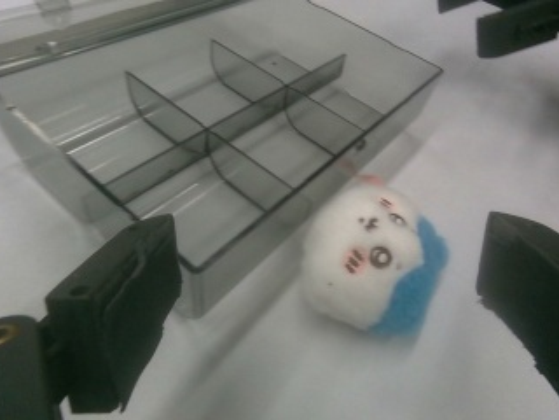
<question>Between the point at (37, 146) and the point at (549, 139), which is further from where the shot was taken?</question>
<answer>Probably the point at (549, 139).</answer>
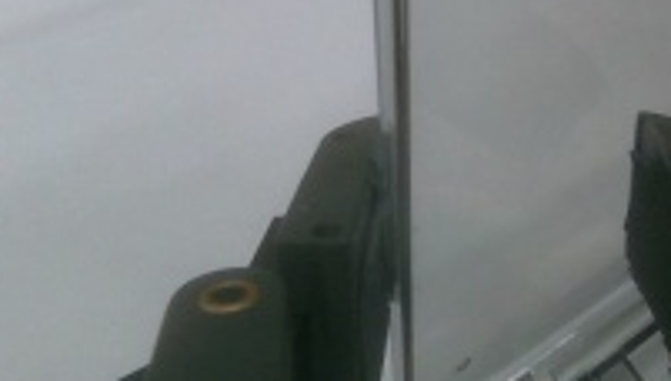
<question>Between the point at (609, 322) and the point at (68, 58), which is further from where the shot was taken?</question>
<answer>Probably the point at (68, 58).</answer>
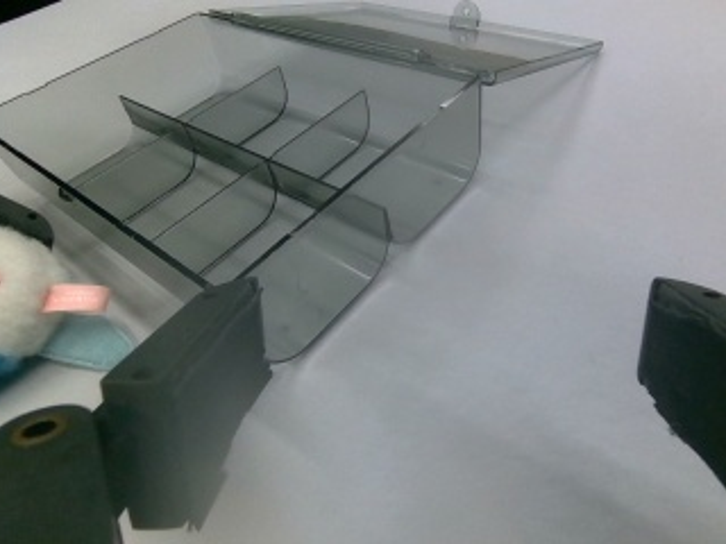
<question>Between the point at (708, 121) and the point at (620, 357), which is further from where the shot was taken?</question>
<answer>Probably the point at (708, 121).</answer>
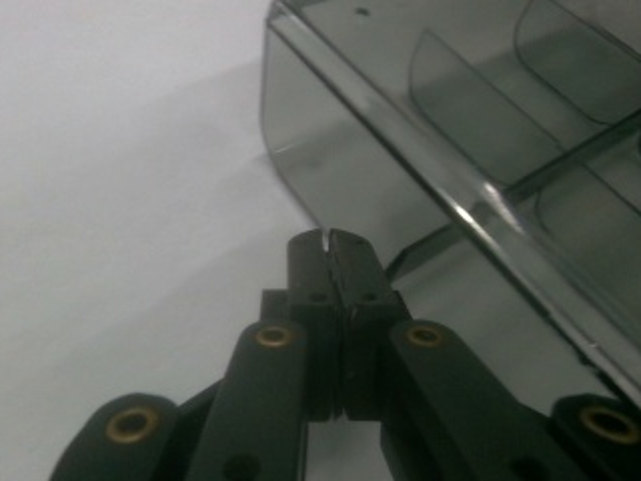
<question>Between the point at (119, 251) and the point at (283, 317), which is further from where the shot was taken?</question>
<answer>Probably the point at (119, 251).</answer>
